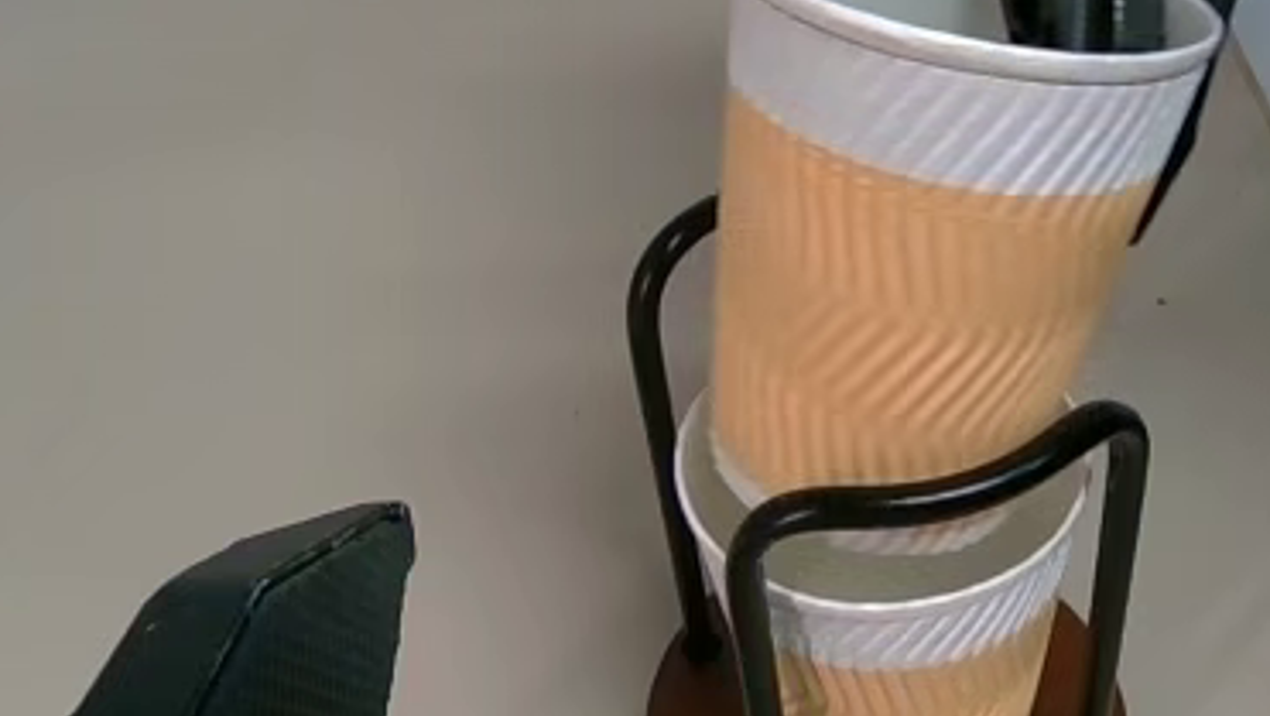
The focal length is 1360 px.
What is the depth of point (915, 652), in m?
0.23
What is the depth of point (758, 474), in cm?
22.3
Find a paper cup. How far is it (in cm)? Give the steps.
Pixel: (936, 186)
Opposite edges: (723, 198), (1137, 215)
Size in the image = √((1137 - 723)² + (215 - 198)²) = 414 px
Actual size ≈ 5.9 cm
Depth = focal length × actual size / size in the image = 1360 × 5.9 / 414 = 19.4 cm
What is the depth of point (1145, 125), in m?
0.17
